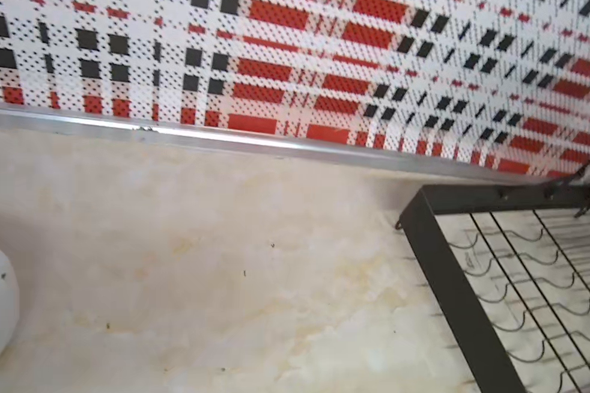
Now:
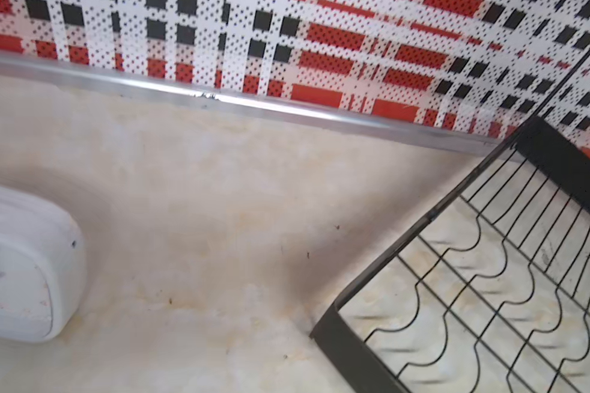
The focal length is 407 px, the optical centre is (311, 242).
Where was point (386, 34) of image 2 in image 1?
[311, 66]
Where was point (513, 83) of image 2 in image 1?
[433, 104]
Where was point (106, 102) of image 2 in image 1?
[41, 139]
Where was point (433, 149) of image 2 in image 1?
[364, 167]
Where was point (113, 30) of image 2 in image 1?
[46, 71]
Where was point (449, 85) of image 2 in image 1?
[375, 108]
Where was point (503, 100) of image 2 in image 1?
[426, 120]
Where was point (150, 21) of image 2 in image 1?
[84, 62]
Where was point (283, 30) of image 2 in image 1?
[215, 66]
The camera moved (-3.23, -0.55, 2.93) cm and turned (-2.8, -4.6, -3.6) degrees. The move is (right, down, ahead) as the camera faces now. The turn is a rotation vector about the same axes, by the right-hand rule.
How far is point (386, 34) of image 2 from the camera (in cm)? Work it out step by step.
In image 1: (311, 66)
Lens distortion: small, but non-square pixels can throw off triangulation
Depth: about 47.5 cm
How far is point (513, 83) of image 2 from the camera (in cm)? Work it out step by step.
In image 1: (433, 104)
Lens distortion: small, but non-square pixels can throw off triangulation
Depth: about 55.3 cm
